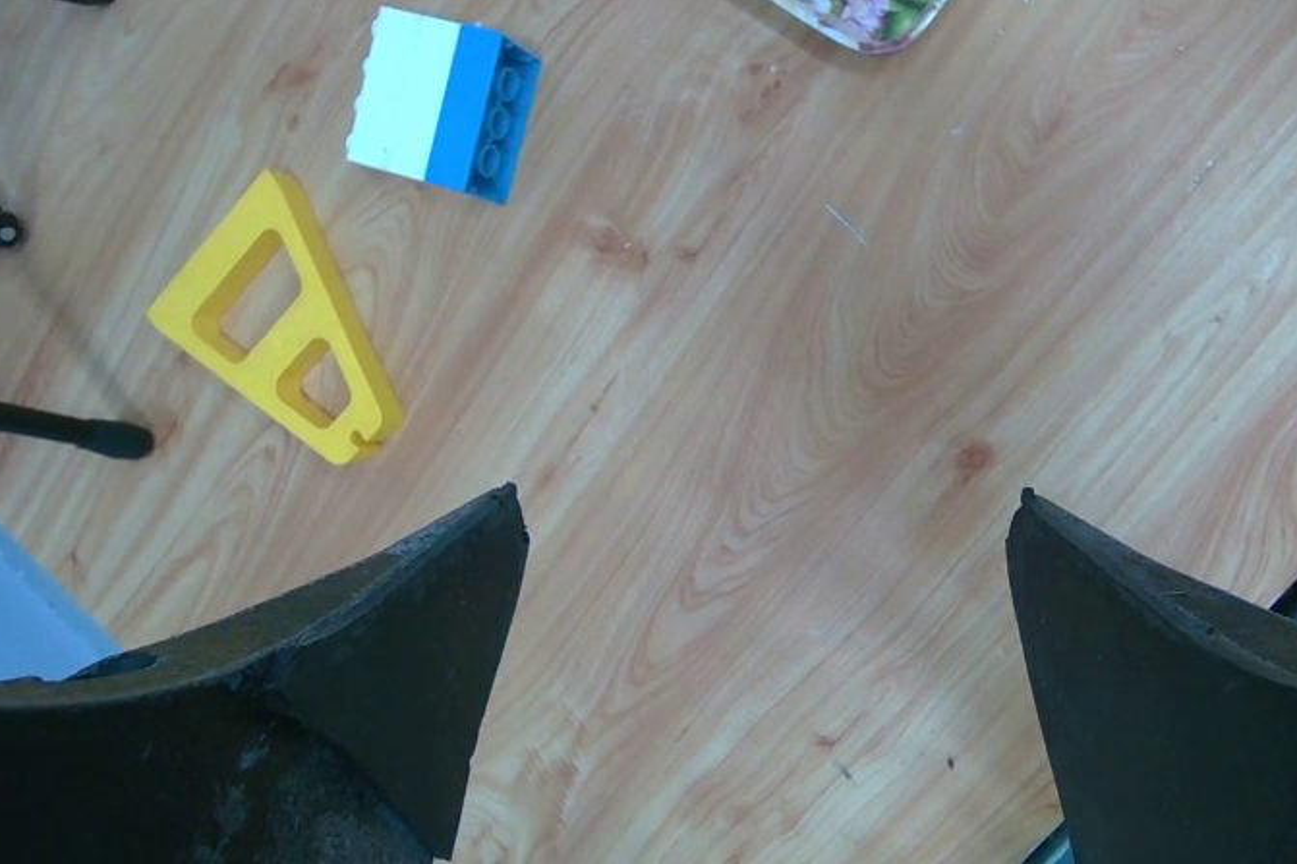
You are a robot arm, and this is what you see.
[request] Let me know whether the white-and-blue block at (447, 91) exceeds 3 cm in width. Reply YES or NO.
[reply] YES
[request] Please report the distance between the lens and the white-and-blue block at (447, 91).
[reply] Close to 330 mm.
